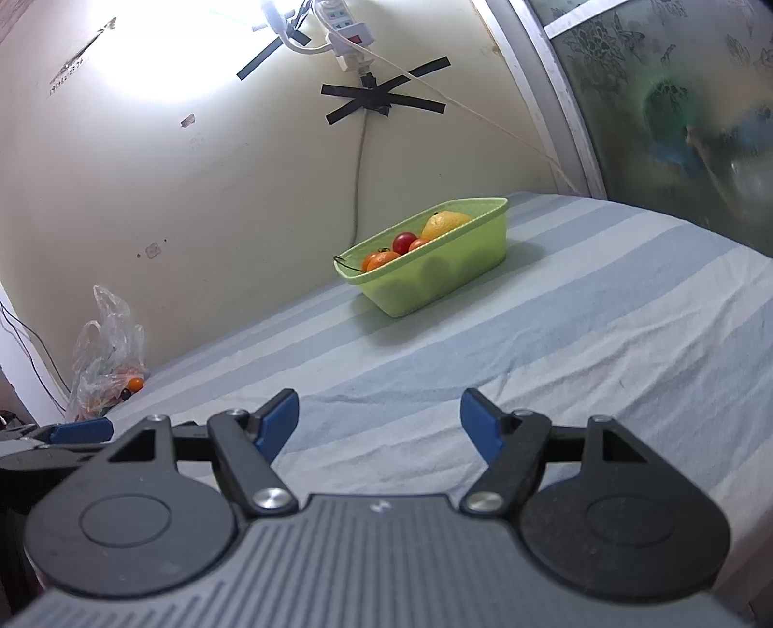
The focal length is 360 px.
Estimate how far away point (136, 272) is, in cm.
60.4
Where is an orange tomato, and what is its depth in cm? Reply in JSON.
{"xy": [387, 256], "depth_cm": 31.2}
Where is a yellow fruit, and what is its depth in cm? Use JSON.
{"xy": [441, 223], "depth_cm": 31.8}
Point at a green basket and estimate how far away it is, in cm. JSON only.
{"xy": [454, 258], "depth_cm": 30.3}
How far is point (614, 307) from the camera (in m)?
0.19
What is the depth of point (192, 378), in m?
0.47
